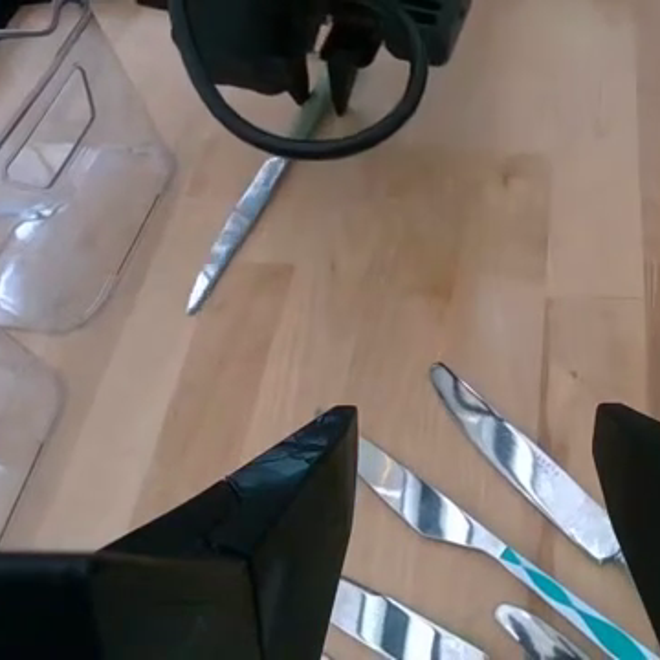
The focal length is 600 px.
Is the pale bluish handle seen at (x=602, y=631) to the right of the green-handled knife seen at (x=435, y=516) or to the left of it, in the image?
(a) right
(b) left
(a)
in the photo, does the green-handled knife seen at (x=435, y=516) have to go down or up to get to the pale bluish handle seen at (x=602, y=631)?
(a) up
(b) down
(b)
